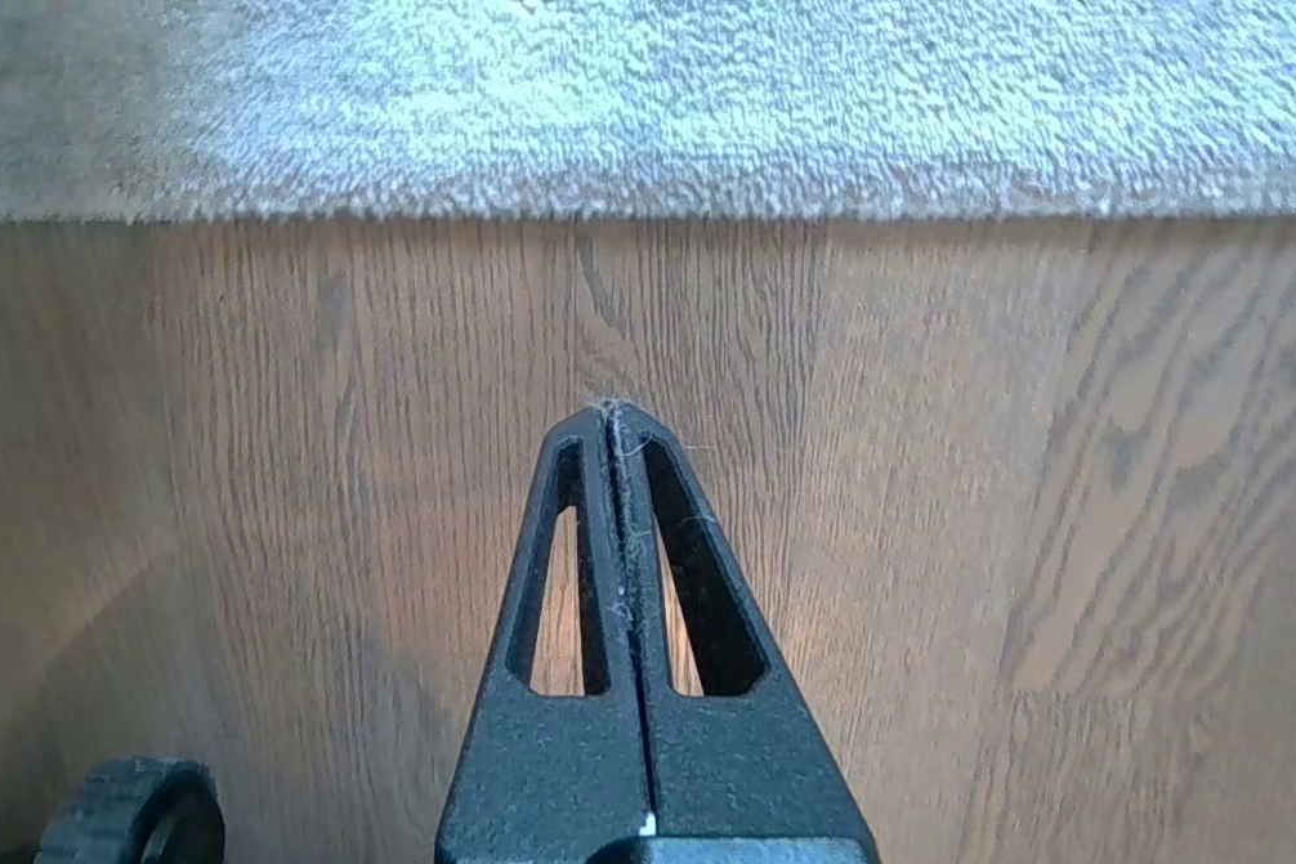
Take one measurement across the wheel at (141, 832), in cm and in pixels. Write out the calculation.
True span ≈ 10.9 cm
Opposite edges: (44, 832), (224, 832)
Apparent span = 224 − 44 = 180 px
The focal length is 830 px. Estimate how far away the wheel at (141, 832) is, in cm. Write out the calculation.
Depth = focal length × true span / apparent span = 830 × 10.9 / 180 = 50.3 cm
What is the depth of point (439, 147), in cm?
39.5
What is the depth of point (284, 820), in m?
0.591
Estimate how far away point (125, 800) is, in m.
0.505
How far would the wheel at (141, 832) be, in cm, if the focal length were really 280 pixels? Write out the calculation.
Depth = focal length × true span / apparent span = 280 × 10.9 / 180 = 17.0 cm
